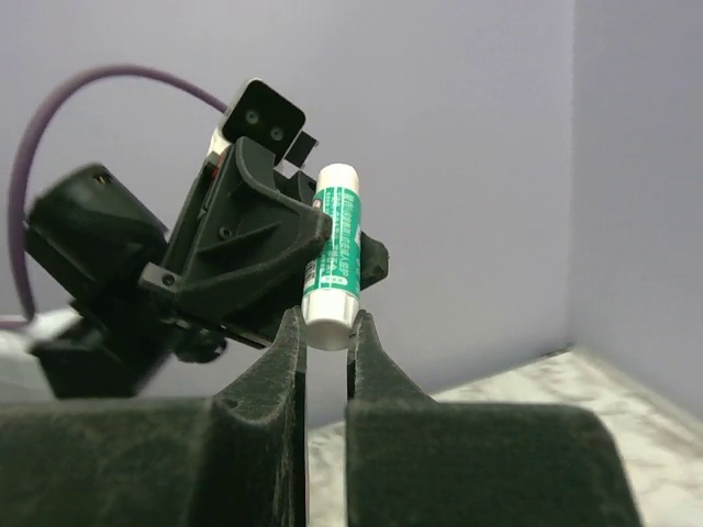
- how far till the fingertips are even with the glue stick
[centimetres] No need to be exact.
- 1 centimetre along the approach axis.
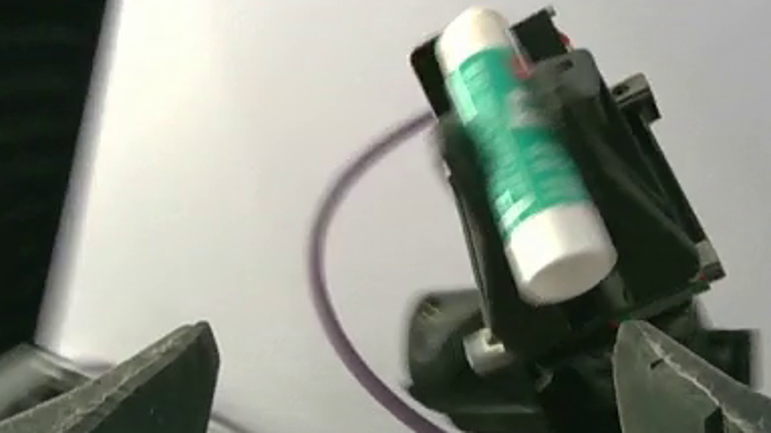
- how far till the fingertips are even with the glue stick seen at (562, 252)
[centimetres] No need to be exact.
- 2 centimetres along the approach axis.
